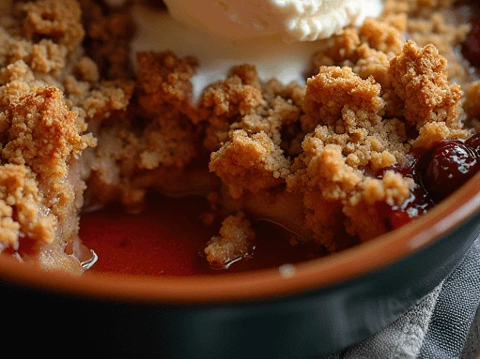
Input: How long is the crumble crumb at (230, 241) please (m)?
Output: 0.014 m
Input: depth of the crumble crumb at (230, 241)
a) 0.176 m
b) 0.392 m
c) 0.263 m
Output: b) 0.392 m
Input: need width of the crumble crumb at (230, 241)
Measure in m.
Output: 0.009 m
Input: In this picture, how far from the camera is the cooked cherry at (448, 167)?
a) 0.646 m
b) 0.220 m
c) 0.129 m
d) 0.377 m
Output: d) 0.377 m
